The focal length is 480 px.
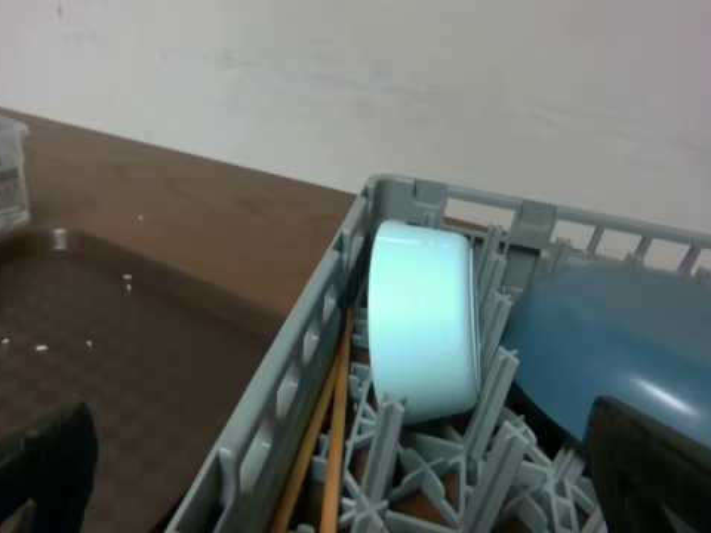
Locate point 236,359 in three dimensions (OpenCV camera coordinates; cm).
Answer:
(-8.6, 6.7, 34.6)

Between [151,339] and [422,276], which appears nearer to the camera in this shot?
[422,276]

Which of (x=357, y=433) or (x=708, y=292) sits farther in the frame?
(x=708, y=292)

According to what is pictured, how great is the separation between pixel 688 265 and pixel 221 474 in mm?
423

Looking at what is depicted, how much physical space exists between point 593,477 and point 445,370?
0.151m

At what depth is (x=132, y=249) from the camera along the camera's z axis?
1.426 ft

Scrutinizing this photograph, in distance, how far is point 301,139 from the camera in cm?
64.1

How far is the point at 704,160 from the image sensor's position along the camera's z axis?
1.664ft

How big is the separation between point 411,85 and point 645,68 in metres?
0.240

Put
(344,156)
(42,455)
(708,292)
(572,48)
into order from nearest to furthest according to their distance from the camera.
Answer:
1. (42,455)
2. (708,292)
3. (572,48)
4. (344,156)

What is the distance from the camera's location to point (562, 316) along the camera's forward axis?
0.275m

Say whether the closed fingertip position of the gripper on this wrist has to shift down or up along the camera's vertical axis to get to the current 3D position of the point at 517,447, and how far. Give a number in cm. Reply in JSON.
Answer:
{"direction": "down", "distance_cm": 4.1}

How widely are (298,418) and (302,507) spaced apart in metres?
0.045

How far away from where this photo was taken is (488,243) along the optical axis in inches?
16.76

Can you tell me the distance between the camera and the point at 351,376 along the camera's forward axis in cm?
31.7

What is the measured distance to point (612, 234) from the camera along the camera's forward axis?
442 mm

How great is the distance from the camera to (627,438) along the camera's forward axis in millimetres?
79

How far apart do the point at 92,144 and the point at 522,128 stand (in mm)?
590

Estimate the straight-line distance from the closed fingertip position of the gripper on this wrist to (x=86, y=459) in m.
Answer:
0.048

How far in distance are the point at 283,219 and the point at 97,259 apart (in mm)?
204

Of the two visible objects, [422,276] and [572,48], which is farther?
[572,48]

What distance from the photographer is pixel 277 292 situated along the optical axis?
43.1cm

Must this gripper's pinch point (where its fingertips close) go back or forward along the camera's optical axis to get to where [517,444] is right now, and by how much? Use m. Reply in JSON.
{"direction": "forward", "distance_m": 0.106}

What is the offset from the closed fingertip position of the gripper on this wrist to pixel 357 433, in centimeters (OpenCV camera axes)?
(0.4, 6.4, 19.0)

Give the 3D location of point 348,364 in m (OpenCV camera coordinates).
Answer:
(-0.005, 0.065, 0.318)

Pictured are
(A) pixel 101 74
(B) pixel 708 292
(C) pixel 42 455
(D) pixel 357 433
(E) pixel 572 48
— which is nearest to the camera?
(C) pixel 42 455

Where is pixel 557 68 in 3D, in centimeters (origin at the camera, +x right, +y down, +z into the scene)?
(21.4, -21.0, 51.2)
